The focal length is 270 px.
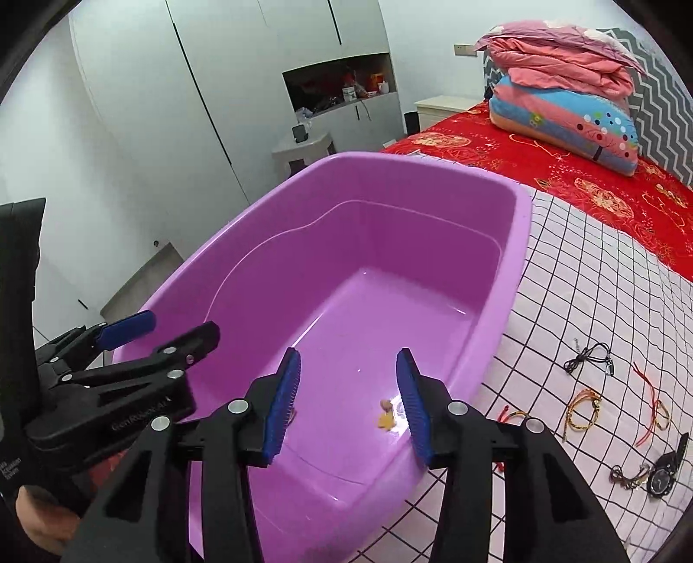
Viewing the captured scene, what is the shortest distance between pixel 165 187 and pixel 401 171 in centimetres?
137.7

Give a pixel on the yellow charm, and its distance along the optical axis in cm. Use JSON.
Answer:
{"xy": [386, 418], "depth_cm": 27.2}

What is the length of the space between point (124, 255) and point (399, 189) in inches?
83.85

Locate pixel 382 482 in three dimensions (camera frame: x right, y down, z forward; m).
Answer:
(0.014, 0.076, 0.088)

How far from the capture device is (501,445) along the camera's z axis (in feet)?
0.216

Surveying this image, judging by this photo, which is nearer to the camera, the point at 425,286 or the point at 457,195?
the point at 457,195

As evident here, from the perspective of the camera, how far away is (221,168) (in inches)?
49.17

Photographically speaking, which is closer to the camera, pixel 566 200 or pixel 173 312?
pixel 173 312

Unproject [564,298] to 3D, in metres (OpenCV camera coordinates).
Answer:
(0.330, 0.005, 0.308)

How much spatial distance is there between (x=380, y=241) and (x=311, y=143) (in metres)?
1.038

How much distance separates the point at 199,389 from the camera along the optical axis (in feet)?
0.835

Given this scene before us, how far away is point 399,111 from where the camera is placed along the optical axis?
1879mm

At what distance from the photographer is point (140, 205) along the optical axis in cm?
140.8

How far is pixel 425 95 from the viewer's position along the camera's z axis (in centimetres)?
163.2

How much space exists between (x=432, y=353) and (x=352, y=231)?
19.7cm

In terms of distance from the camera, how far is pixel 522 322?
0.988 ft

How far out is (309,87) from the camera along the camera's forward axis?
1.513 m

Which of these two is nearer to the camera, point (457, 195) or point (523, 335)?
point (457, 195)
